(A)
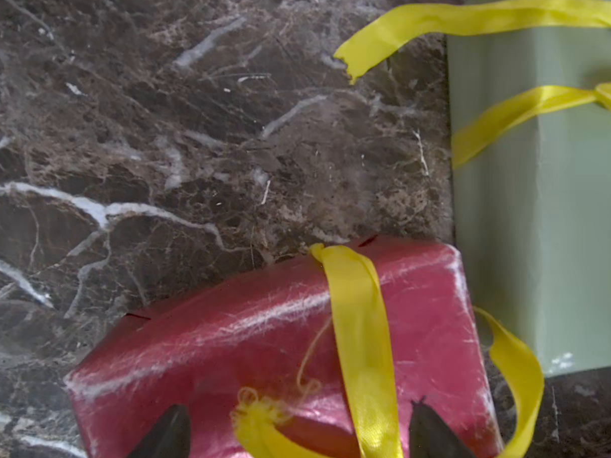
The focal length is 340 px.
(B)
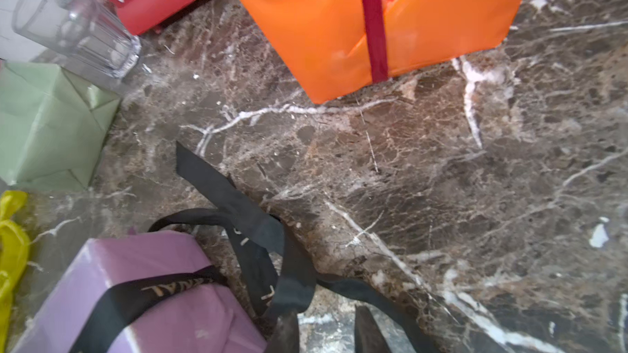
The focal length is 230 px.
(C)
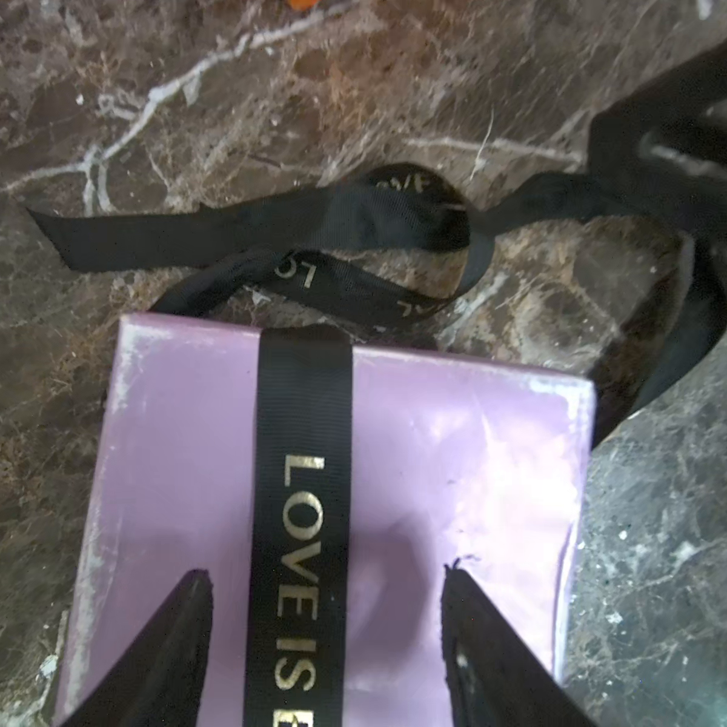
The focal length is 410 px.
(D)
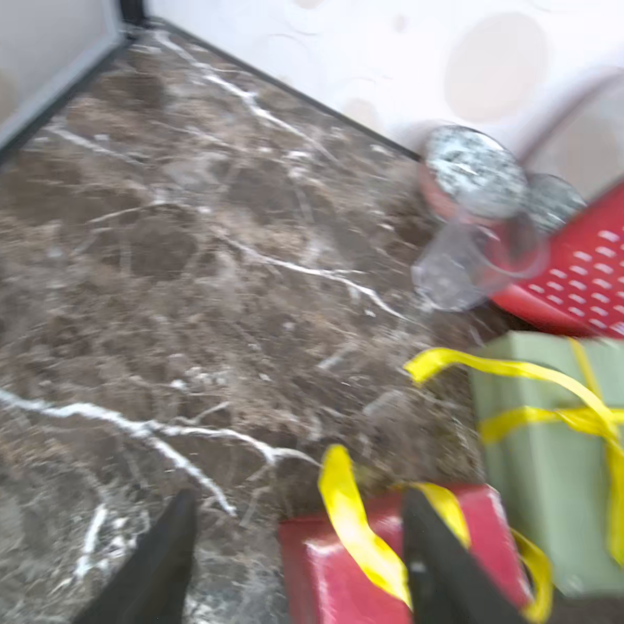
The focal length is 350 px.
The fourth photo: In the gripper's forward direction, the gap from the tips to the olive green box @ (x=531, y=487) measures 11.1 cm.
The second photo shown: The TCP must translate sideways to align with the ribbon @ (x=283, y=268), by 2.6 cm left.
